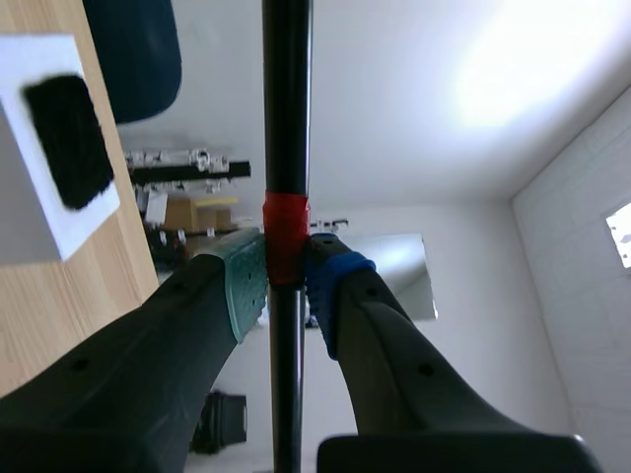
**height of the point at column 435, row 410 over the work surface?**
Approximately 25.9 centimetres

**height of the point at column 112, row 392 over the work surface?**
Approximately 21.1 centimetres

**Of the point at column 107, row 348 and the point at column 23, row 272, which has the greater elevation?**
The point at column 107, row 348

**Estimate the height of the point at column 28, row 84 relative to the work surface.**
Approximately 7.0 centimetres

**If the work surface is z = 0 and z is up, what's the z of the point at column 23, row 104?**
Approximately 7.0 centimetres

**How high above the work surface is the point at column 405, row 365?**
Approximately 25.7 centimetres

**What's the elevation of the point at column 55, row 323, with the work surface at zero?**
Approximately 0.0 centimetres

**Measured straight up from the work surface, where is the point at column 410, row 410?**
Approximately 25.5 centimetres

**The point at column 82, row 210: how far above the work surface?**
Approximately 7.6 centimetres

